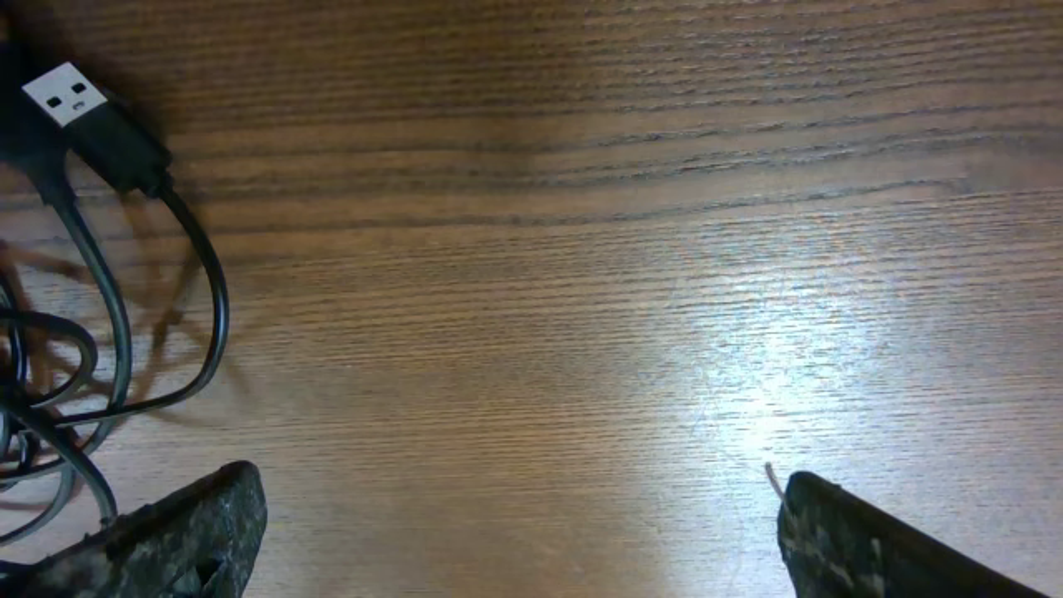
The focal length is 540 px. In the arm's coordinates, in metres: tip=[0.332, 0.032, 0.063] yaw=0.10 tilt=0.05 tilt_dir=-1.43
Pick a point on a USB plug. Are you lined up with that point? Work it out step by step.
USB plug: pixel (117, 147)
Spot straight below the gripper: (527, 304)
Offset right in the picture ≈ -0.099 m
Offset up in the picture ≈ 0.048 m
Picture right, in the arm's axes = (cos(yaw), sin(yaw)) = (cos(0.10), sin(0.10)) = (0.995, 0.100)
Picture up, in the arm's axes = (-sin(yaw), cos(yaw)) = (-0.100, 0.995)
Move = offset right × picture right + offset up × picture up = -0.099 × (0.995, 0.100) + 0.048 × (-0.100, 0.995) = (-0.103, 0.038) m
Target = tip + move = (0.332, 0.032) + (-0.103, 0.038) = (0.229, 0.070) m
Length of the move = √((-0.103)² + 0.038²) = 0.110 m
Lined up (within 0.02 m)? 0.110 ≥ 0.02, so no
